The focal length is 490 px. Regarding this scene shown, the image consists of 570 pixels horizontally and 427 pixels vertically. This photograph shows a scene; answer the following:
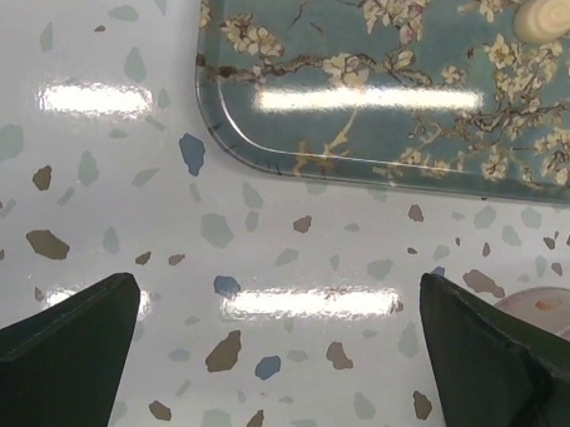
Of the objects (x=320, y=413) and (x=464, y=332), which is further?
(x=320, y=413)

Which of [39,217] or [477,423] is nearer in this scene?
[477,423]

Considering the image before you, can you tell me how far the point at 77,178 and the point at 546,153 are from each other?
263 millimetres

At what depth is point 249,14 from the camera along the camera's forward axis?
248 mm

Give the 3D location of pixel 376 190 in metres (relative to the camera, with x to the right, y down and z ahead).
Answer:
(0.052, -0.013, 0.274)

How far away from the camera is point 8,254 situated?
0.245 meters

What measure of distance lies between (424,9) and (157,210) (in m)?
0.180

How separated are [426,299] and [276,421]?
171 millimetres

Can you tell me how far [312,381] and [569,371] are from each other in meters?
0.218

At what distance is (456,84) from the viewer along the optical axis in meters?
0.269

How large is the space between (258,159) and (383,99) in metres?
0.078

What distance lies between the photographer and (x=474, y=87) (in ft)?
0.889

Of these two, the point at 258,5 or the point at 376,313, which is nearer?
the point at 258,5

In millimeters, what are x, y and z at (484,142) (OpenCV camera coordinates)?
(115, -41, 276)

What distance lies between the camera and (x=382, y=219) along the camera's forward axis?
0.276 meters

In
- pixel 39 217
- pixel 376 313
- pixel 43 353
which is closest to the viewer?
pixel 43 353

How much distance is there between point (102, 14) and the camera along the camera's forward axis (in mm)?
240

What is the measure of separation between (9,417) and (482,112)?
26.5cm

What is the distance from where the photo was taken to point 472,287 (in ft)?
0.952

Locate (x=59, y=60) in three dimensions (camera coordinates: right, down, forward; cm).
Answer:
(-11.0, -7.5, 23.9)

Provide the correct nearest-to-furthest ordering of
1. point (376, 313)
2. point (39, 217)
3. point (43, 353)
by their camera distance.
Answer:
point (43, 353)
point (39, 217)
point (376, 313)

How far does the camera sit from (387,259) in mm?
279

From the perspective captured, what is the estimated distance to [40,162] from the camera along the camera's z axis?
24.3cm
